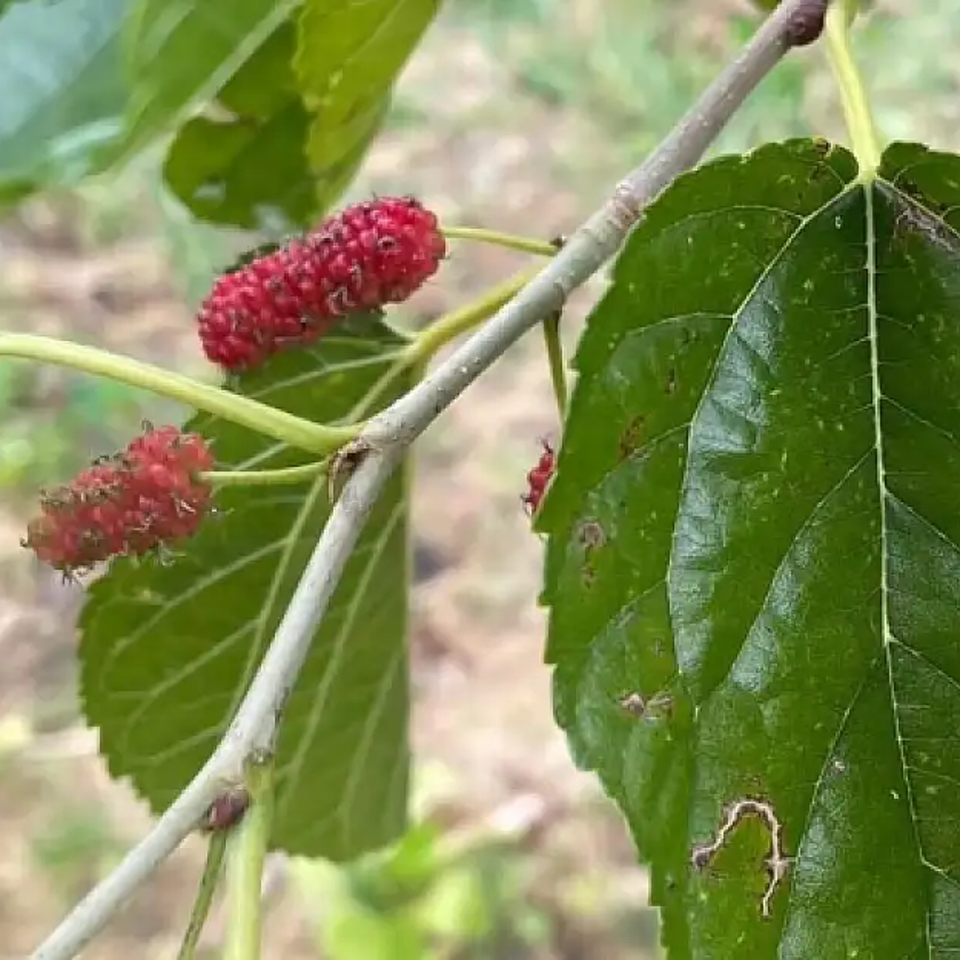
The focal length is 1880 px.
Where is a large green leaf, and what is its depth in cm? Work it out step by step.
Position in the image: (238, 609)
Edge pixels: (274, 845), (326, 338)
Size in pixels = √((326 − 274)² + (845 − 338)²) = 510 px
True size ≈ 5.5 cm
Distance = focal length × true size ÷ size in pixels = 1880 × 5.5 ÷ 510 = 20.3 cm
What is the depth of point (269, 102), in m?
0.20
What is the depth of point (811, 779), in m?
0.14
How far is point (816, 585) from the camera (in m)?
0.15
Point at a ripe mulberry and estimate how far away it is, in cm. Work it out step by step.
Position in the image: (320, 280)
Edge pixels: (203, 341), (438, 220)
Size in pixels = √((438 − 203)² + (341 − 220)²) = 264 px
True size ≈ 2.5 cm
Distance = focal length × true size ÷ size in pixels = 1880 × 2.5 ÷ 264 = 17.8 cm
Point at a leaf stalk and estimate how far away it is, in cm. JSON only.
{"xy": [163, 387], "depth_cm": 15.0}
